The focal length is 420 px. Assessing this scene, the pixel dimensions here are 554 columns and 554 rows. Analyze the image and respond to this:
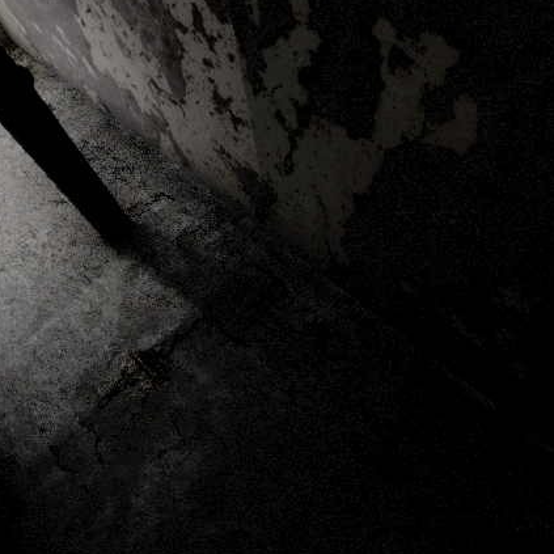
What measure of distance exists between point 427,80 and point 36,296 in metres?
7.08

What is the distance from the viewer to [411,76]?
9.73 ft

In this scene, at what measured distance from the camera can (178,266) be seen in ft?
24.0

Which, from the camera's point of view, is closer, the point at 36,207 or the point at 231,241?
the point at 231,241

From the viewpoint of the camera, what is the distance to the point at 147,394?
21.0 ft

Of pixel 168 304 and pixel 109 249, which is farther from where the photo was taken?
pixel 109 249

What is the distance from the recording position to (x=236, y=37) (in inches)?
158

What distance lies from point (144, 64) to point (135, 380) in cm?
470

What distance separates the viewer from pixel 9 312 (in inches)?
283

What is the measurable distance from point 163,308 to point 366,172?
169 inches

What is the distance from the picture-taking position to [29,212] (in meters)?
8.09

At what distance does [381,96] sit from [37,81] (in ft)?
31.8

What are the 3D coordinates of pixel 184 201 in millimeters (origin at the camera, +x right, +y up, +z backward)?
(-1777, 1439, -7901)

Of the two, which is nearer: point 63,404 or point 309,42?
point 309,42

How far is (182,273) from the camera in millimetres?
7246

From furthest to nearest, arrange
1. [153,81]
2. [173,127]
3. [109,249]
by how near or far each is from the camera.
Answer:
[109,249], [173,127], [153,81]

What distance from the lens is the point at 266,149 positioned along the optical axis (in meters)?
5.24

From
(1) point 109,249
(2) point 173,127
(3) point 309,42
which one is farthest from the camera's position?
(1) point 109,249

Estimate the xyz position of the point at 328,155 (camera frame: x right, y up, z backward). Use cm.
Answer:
(52, 127, -438)

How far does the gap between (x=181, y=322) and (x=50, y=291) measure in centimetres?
252

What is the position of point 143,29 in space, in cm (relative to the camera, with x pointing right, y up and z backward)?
(-168, 310, -520)

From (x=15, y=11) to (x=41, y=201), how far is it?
4027mm

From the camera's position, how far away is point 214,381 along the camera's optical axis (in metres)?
6.40
